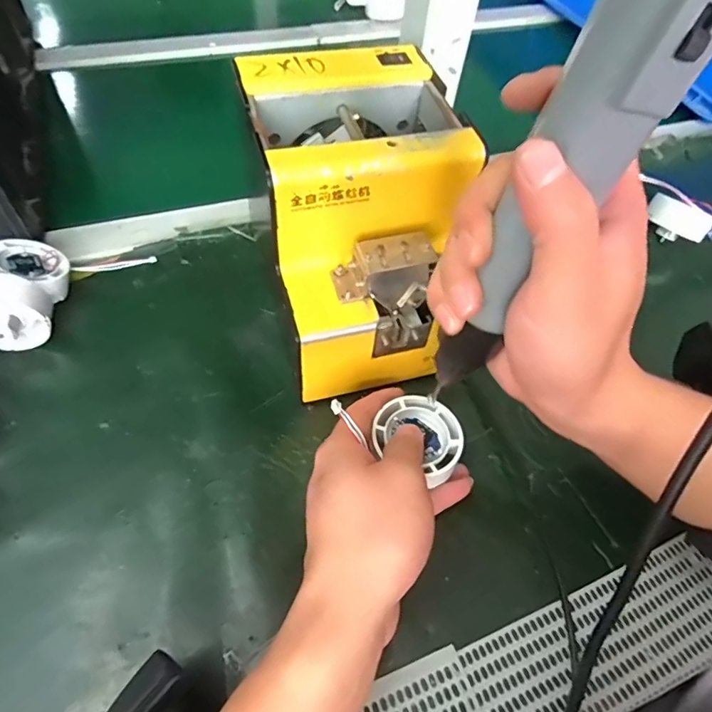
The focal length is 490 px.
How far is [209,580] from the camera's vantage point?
0.27 m

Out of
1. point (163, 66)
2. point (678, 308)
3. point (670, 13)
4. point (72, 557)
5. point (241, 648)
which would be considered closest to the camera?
point (670, 13)

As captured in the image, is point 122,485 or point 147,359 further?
point 147,359

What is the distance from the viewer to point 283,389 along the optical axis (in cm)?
34.2

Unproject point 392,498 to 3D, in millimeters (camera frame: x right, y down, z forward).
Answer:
(17, 64, 221)

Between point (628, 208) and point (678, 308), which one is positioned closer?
point (628, 208)

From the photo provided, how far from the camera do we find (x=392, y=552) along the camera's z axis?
208 millimetres

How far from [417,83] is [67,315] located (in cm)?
29.9

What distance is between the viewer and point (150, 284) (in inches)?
15.25

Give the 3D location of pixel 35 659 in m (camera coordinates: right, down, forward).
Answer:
(-0.161, 0.152, 0.245)

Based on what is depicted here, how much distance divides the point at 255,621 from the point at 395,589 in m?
0.09

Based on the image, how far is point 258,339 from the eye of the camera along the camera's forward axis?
0.36m

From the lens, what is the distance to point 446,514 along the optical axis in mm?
297

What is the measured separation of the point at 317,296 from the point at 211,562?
0.530ft

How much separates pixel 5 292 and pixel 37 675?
22.8cm

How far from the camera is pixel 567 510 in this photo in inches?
12.07

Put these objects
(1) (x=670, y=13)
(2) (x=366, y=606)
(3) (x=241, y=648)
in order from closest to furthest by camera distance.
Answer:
(1) (x=670, y=13)
(2) (x=366, y=606)
(3) (x=241, y=648)

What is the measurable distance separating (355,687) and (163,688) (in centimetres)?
8.2

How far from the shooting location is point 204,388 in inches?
13.14

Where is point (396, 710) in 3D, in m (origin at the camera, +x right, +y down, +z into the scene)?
(0.020, 0.176, 0.243)

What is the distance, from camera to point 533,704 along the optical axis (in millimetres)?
246

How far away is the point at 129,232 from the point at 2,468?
215 mm

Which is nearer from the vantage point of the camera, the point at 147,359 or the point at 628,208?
the point at 628,208
